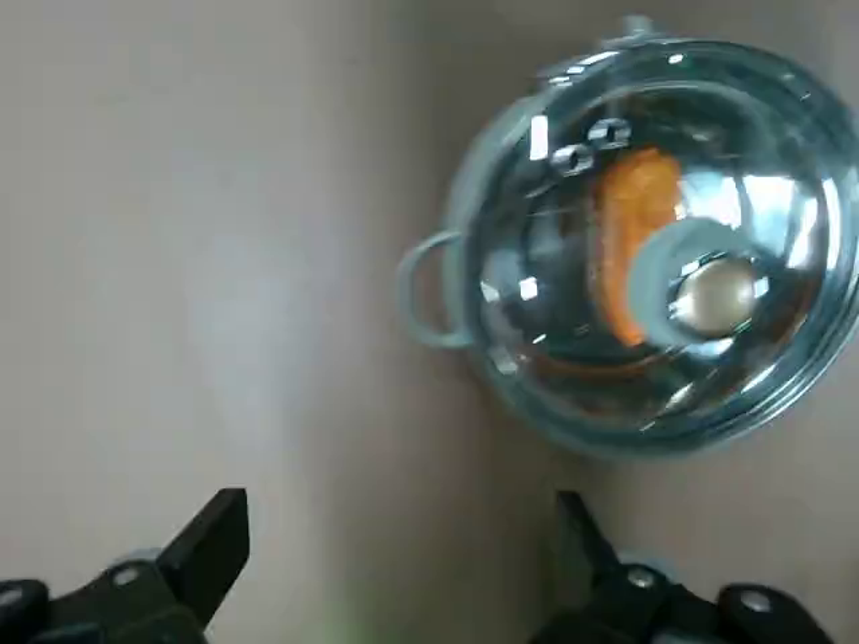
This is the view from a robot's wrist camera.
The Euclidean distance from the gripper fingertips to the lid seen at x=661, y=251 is 7 in.
